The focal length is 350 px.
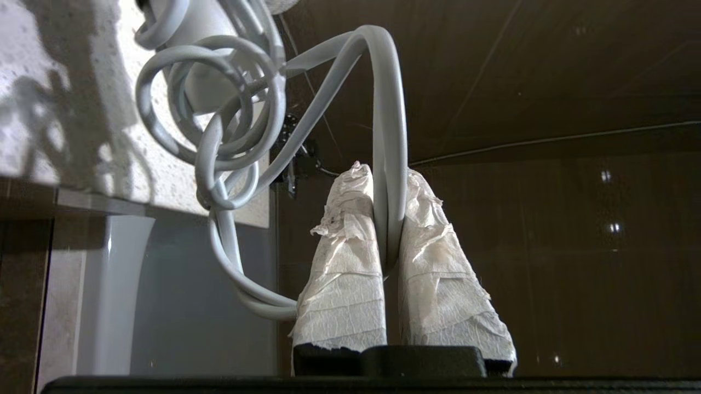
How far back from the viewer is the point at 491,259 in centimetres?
118.4

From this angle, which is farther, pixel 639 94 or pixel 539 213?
pixel 539 213

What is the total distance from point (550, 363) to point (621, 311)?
0.28 m

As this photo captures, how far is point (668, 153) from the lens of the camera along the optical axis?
1.18 metres

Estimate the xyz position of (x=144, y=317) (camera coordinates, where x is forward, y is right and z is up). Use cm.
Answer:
(52.0, -30.8, -17.8)

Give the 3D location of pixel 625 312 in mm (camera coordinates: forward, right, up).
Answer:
(1117, 885, -370)

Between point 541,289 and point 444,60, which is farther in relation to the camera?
point 541,289

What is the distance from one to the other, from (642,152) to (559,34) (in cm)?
93.0

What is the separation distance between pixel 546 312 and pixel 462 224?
0.39 metres

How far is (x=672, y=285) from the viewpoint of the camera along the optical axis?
1.12 m

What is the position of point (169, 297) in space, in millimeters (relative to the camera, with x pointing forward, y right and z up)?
(593, -308, -170)

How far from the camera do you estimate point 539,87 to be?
671 mm

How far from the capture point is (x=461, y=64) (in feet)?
1.93

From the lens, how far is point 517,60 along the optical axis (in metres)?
0.58

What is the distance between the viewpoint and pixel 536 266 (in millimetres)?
1167

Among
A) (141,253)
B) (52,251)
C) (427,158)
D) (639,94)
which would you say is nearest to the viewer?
(52,251)

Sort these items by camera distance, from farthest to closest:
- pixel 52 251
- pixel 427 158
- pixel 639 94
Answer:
pixel 427 158 > pixel 639 94 > pixel 52 251

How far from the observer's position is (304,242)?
1239 millimetres

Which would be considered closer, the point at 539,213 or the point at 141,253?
the point at 141,253

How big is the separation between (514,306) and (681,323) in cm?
50.9

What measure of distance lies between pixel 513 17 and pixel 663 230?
1.11 meters

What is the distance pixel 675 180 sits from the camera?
1.17 meters

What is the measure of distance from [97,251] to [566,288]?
1.27 metres
